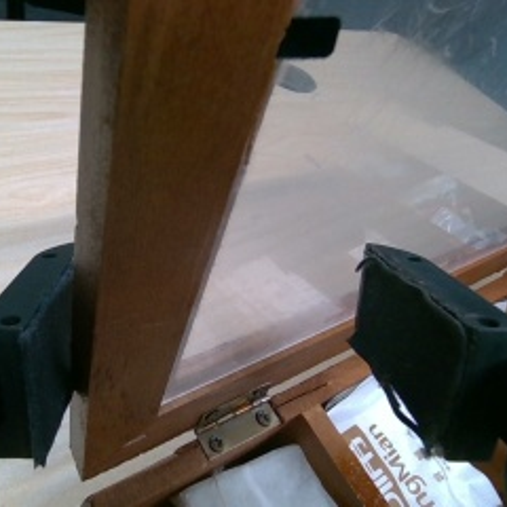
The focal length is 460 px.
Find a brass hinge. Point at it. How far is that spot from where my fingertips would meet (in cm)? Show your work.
Where the fingertips would meet: pixel (227, 284), depth ≈ 11.4 cm
Brass hinge: pixel (246, 417), depth ≈ 12.7 cm
Ahead = object depth - fingertip depth = 12.7 - 11.4 = 1.3 cm
Right of the fingertips ≈ 0.6 cm
Down from the fingertips ≈ 3.8 cm
Total distance = sqrt(ahead^2 + right^2 + down^2) = sqrt(1.3^2 + 0.6^2 + 3.8^2) = 4.1 cm
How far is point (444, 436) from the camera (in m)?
0.070
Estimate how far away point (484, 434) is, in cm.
6.9
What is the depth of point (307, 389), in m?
0.137
